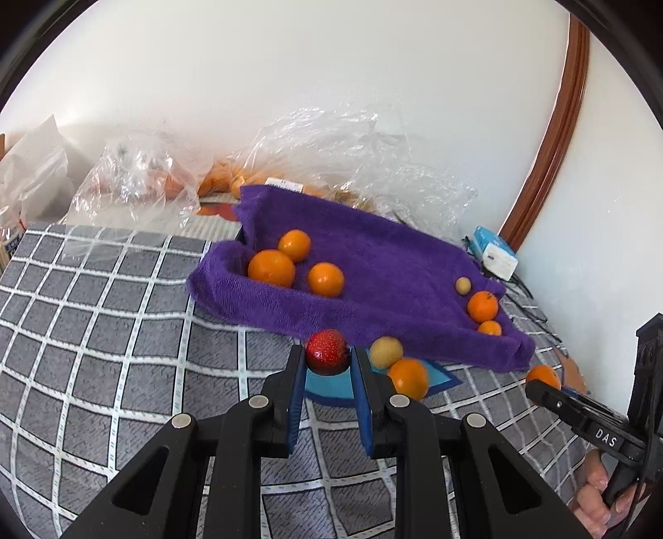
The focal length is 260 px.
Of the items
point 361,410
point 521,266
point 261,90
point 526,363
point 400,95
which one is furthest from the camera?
point 521,266

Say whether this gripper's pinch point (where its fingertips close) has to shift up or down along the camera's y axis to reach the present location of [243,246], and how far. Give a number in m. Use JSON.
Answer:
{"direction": "up", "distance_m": 0.070}

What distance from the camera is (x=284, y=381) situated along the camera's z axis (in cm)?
9.0

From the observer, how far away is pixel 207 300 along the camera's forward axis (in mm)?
178

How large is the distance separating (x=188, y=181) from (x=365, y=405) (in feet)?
0.829

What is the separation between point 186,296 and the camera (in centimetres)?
17.9

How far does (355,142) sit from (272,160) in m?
0.145

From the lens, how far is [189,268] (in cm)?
20.6

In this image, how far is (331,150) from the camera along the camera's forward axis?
15.11 inches

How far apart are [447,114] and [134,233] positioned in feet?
1.885

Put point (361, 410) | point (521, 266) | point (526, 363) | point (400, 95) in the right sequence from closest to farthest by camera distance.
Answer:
1. point (361, 410)
2. point (526, 363)
3. point (400, 95)
4. point (521, 266)

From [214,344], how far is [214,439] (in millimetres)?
113

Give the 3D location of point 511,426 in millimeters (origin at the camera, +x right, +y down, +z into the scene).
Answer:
(184, 139, 178)

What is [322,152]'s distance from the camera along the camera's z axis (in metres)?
0.381

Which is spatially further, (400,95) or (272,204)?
(400,95)

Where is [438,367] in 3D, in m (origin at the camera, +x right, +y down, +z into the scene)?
(0.105, 0.075, 0.217)

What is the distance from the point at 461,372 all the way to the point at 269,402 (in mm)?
215

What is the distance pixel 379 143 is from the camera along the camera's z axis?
1.310ft

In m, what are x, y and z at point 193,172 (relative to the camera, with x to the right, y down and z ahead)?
(-0.142, -0.122, 0.222)

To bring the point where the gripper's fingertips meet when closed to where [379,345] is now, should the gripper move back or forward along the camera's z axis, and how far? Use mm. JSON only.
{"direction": "forward", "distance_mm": 60}

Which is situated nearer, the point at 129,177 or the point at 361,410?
the point at 361,410

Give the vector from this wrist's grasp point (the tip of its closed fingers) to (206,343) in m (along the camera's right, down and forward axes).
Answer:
(-0.085, 0.004, 0.032)

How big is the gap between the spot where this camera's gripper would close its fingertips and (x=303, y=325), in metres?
0.061

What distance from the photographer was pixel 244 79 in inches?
12.07

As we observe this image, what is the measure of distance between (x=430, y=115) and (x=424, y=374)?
48.6cm

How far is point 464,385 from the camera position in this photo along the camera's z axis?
0.683 ft

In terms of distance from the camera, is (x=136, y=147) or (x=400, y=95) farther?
(x=400, y=95)
